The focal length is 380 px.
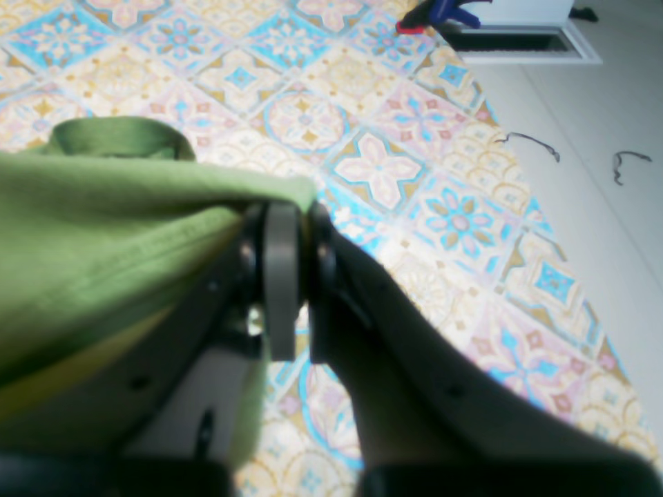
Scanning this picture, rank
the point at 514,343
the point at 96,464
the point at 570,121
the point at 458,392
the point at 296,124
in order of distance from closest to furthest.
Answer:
1. the point at 96,464
2. the point at 458,392
3. the point at 514,343
4. the point at 296,124
5. the point at 570,121

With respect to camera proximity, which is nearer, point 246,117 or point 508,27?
point 246,117

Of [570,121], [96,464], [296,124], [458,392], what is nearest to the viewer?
[96,464]

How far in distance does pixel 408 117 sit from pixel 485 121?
86 millimetres

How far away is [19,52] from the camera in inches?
13.62

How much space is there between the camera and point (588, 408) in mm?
289

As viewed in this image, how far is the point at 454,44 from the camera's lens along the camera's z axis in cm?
48.4

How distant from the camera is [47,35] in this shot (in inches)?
14.30

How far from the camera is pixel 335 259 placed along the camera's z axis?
91mm

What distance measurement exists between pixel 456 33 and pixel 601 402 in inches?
17.23

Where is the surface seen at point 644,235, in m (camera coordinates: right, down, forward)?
(0.293, -0.012, 0.385)

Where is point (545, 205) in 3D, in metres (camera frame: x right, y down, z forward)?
(0.200, -0.041, 0.379)

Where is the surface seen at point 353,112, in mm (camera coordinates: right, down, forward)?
(21, -141, 394)

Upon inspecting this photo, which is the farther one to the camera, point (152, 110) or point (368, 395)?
point (152, 110)

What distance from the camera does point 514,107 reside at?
0.444 metres

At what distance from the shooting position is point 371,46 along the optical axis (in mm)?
454

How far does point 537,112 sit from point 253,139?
1.054ft

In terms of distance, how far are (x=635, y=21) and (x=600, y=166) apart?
0.357 metres

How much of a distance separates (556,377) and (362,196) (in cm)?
20.4

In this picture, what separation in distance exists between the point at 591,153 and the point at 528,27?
22.0 cm

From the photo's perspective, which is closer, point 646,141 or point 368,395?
point 368,395

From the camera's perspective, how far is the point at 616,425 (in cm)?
28.7

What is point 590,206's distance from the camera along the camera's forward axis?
0.389 meters
